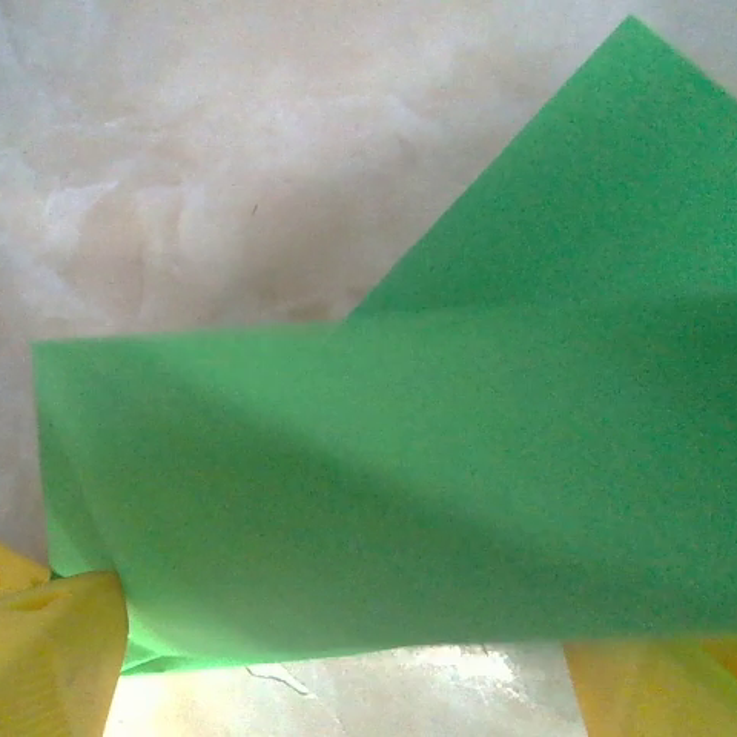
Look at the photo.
**need to line the fingers up with the green paper at (562,433), which way, left or right?**
Right

**Depth to the green paper at (562,433), please. I need it in centimeters.**
8.2 centimetres

**What's the image-vertical offset of the green paper at (562,433) from the gripper's line in the wrist camera, in centimeters?**
Up 3.0 centimetres

